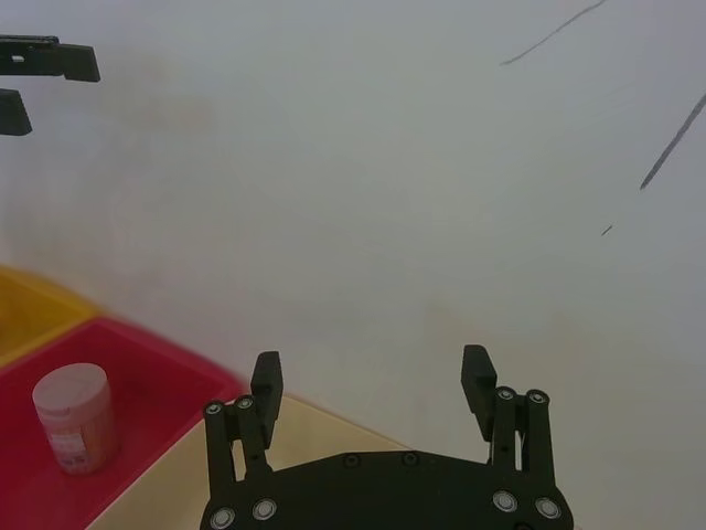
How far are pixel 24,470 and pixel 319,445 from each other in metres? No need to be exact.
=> 0.24 meters.
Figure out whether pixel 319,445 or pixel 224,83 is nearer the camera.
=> Pixel 224,83.
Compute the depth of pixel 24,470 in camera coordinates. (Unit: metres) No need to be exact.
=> 0.35 meters.
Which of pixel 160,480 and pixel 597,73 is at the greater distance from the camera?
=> Pixel 160,480.
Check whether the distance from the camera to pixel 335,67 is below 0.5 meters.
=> Yep.
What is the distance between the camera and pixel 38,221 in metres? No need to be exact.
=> 0.45 meters.
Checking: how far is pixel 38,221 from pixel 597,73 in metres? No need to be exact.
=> 0.51 meters.
